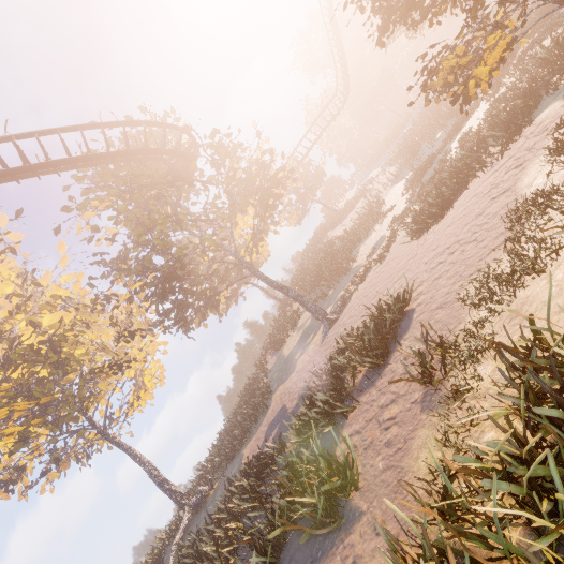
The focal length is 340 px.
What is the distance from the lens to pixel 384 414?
8.27 meters

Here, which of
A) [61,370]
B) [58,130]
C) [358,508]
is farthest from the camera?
[61,370]

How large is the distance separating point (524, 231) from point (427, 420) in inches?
222

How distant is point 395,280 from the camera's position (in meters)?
15.4

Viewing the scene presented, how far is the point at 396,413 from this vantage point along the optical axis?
7.90 meters

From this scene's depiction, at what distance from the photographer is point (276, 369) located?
95.9 feet

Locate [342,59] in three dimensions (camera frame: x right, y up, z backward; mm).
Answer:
(6895, 24877, -39301)

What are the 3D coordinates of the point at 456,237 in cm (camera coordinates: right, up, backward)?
(622, 156, -1207)

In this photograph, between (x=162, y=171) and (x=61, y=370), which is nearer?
(x=61, y=370)

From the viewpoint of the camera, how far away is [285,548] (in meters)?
8.30

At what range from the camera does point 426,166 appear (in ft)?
84.7

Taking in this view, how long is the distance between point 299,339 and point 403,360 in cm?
1952

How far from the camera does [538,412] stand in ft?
12.3

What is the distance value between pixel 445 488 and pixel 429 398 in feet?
7.73

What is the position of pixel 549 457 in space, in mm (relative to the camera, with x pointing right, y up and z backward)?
(2610, -1711, -3191)

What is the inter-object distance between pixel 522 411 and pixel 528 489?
90cm

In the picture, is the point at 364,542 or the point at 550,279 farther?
the point at 364,542

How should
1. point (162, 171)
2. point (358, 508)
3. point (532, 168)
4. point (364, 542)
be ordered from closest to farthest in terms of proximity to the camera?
point (364, 542), point (358, 508), point (532, 168), point (162, 171)

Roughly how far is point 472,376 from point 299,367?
16.8 meters

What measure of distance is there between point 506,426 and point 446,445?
3.73ft

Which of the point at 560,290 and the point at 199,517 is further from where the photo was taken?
the point at 199,517

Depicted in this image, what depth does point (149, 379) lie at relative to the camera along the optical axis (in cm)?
2855

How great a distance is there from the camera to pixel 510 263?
832cm
